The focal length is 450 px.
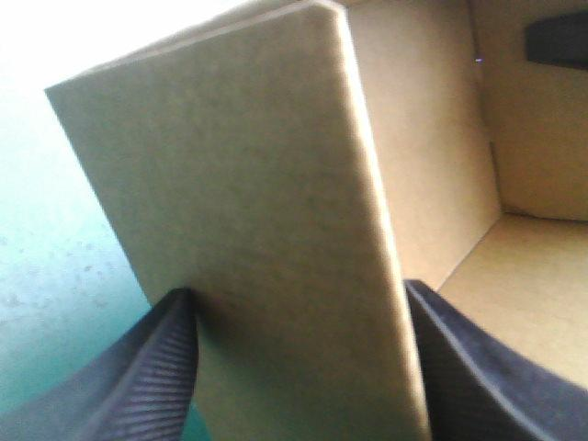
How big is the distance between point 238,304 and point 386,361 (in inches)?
1.47

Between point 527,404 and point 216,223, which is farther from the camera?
point 216,223

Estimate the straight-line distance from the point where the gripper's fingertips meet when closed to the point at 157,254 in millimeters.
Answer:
41

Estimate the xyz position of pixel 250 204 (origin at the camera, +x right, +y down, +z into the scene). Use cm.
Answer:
(-0.8, 0.1, 8.8)

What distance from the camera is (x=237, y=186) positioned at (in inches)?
3.45

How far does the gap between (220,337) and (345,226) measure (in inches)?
2.39

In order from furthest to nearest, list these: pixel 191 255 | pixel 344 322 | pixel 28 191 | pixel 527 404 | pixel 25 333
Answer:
pixel 28 191
pixel 25 333
pixel 191 255
pixel 344 322
pixel 527 404

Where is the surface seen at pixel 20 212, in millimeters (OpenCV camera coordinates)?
(-190, 10, 322)

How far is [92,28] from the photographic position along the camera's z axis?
0.44 meters

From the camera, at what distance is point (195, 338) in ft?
0.37

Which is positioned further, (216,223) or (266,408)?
(266,408)

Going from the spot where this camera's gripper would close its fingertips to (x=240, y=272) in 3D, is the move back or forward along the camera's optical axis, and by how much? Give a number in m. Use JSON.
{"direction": "back", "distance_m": 0.020}

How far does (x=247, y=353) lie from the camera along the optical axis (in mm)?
115

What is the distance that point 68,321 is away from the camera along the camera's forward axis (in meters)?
0.31

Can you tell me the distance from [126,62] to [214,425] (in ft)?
0.40

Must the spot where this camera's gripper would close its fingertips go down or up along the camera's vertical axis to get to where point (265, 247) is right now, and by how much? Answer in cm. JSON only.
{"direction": "up", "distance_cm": 2.2}

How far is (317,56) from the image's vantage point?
0.218 ft

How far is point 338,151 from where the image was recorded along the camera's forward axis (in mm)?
72

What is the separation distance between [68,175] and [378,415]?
329mm

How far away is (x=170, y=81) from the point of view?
86mm

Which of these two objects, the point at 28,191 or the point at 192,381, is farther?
the point at 28,191

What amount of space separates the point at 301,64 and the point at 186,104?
2.8 cm

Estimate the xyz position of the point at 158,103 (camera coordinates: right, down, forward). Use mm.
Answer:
(-26, -19, 91)

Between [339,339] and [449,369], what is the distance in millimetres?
21

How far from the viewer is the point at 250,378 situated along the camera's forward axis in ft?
0.40

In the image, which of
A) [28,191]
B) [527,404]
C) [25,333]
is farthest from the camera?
[28,191]

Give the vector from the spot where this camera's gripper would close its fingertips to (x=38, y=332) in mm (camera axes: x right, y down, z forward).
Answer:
(-163, 55, 174)
